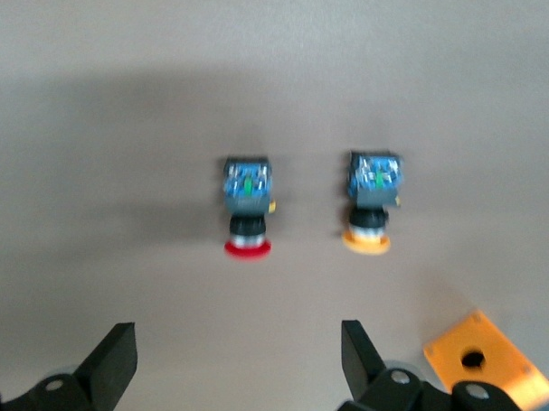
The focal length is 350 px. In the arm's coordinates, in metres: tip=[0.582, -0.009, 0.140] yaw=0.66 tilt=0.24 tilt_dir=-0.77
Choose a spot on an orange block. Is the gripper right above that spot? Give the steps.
Orange block: pixel (487, 357)
Spot straight below the gripper: (240, 227)
Error right in the picture ≈ 0.218 m
Error up in the picture ≈ -0.132 m
Picture right, in the arm's axes = (cos(yaw), sin(yaw)) = (cos(0.66), sin(0.66)) = (0.790, 0.613)
Picture up, in the arm's axes = (-sin(yaw), cos(yaw)) = (-0.613, 0.790)
Move = error right × picture right + error up × picture up = 0.218 × (0.790, 0.613) + (-0.132) × (-0.613, 0.790) = (0.253, 0.029) m
Goal = tip + move = (0.582, -0.009) + (0.253, 0.029) = (0.835, 0.020) m
Distance to move = √(0.253² + 0.029²) = 0.255 m
Lined up (within 0.02 m)? 0.255 ≥ 0.02, so no
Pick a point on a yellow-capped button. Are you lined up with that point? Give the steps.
Yellow-capped button: pixel (370, 212)
Spot straight below the gripper: (240, 227)
Error right in the picture ≈ 0.102 m
Error up in the picture ≈ 0.007 m
Picture right, in the arm's axes = (cos(yaw), sin(yaw)) = (cos(0.66), sin(0.66)) = (0.790, 0.613)
Picture up, in the arm's axes = (-sin(yaw), cos(yaw)) = (-0.613, 0.790)
Move = error right × picture right + error up × picture up = 0.102 × (0.790, 0.613) + 0.007 × (-0.613, 0.790) = (0.076, 0.068) m
Goal = tip + move = (0.582, -0.009) + (0.076, 0.068) = (0.658, 0.059) m
Distance to move = √(0.076² + 0.068²) = 0.102 m
Lined up (within 0.02 m)? 0.102 ≥ 0.02, so no
